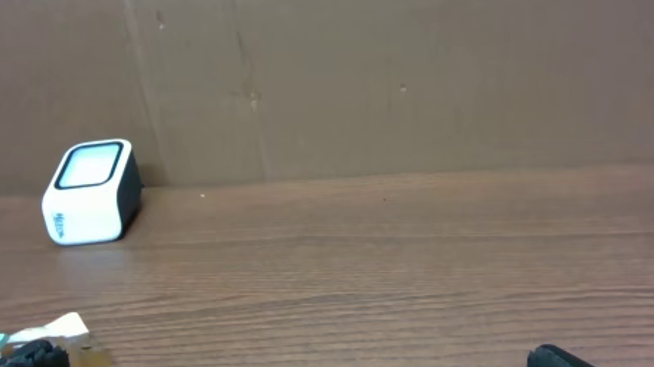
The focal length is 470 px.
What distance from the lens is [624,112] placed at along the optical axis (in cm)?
56.8

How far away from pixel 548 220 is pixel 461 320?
7.26 inches

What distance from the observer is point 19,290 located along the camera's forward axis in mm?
458

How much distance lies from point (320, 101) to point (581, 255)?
1.113 ft

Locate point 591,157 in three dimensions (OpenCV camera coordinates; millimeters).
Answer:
(327, -32, 594)

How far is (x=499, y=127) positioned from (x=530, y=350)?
1.077 ft

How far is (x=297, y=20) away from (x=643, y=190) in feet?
1.42

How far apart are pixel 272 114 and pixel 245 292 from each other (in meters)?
0.27

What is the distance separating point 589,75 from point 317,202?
34.8cm

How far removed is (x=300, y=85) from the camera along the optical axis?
0.59 meters

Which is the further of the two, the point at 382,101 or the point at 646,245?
the point at 382,101

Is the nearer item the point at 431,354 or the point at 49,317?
the point at 431,354

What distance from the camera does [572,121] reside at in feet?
1.90

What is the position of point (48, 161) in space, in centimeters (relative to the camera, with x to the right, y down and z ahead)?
(-42.2, -3.3, 68.4)

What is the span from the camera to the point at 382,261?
1.465 ft

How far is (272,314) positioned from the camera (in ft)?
1.28

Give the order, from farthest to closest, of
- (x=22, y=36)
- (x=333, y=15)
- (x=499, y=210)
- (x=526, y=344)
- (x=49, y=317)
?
(x=22, y=36), (x=333, y=15), (x=499, y=210), (x=49, y=317), (x=526, y=344)

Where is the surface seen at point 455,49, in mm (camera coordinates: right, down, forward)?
(150, -156, 558)

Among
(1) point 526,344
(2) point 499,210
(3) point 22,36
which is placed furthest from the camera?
(3) point 22,36

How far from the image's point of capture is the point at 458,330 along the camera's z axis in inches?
13.90

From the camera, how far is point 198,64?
597mm

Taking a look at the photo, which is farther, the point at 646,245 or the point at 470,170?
the point at 470,170

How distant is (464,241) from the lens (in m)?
0.47
